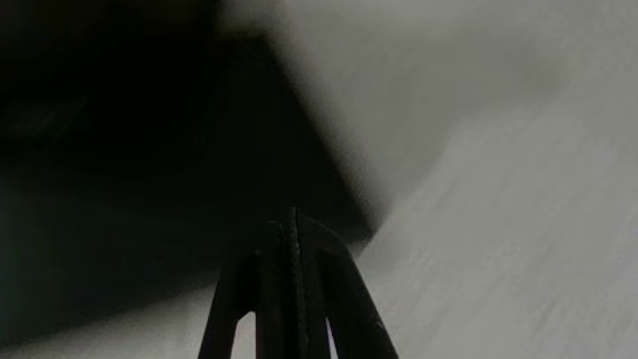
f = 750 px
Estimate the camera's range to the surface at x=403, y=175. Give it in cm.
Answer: Its depth is about 30.1 centimeters.
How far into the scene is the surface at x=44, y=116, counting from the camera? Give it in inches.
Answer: 11.1 inches from the camera.
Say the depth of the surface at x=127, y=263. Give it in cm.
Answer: Around 26.3 centimeters.
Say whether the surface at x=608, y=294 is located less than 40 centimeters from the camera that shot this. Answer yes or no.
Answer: yes
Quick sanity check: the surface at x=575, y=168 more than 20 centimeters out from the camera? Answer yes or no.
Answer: yes
